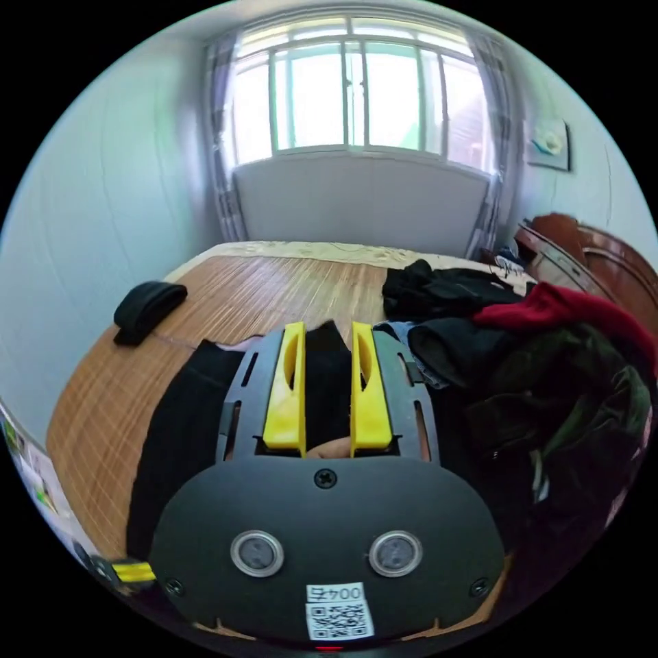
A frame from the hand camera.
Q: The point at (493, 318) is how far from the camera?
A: Looks like 0.286 m.
